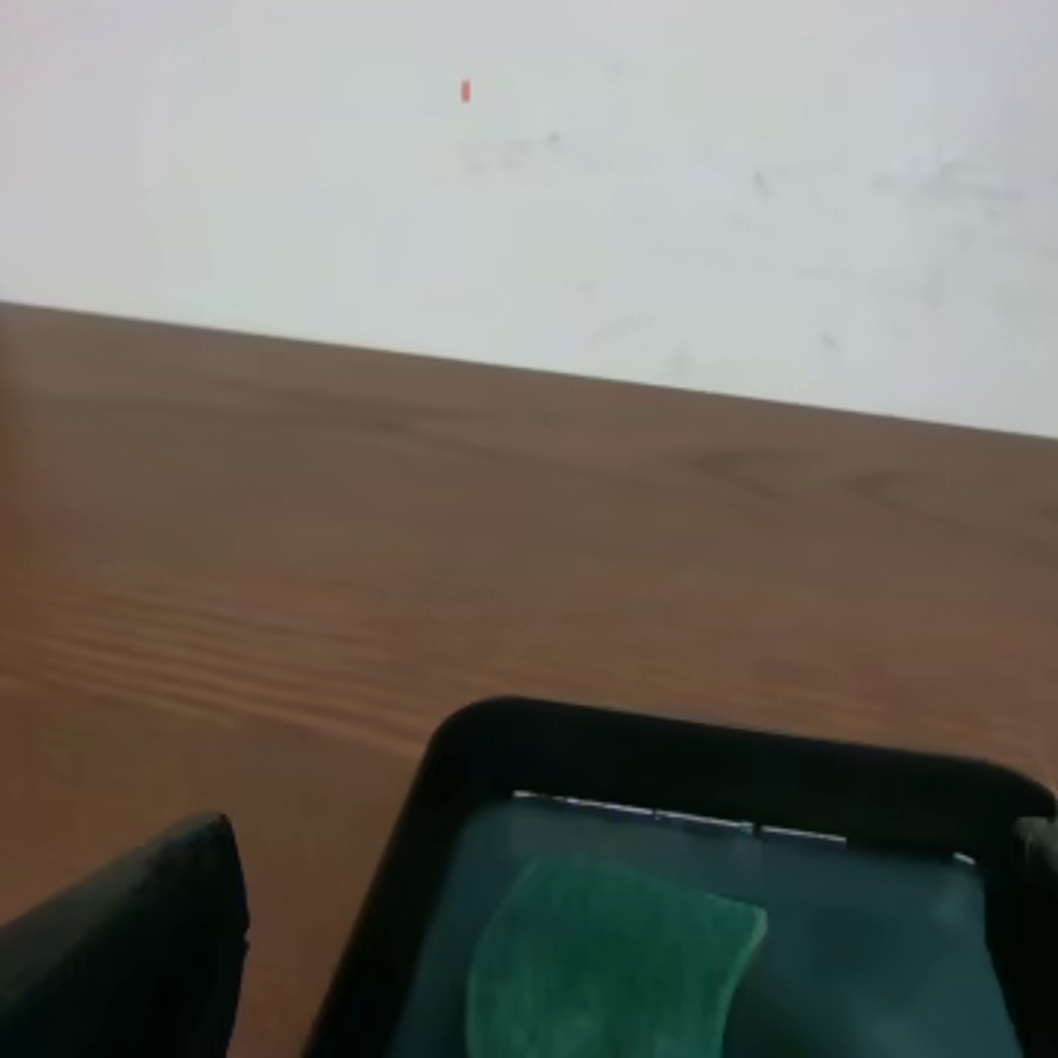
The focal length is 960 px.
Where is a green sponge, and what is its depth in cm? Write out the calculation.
Location: (615, 953)
Edges: (474, 958), (750, 958)
Apparent size = 750 - 474 = 276 px
True size ≈ 6.9 cm
Depth = focal length · true size / apparent size = 960 · 6.9 / 276 = 24.0 cm
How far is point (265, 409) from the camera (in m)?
0.542
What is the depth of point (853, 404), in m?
0.585
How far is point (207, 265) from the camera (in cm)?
59.7
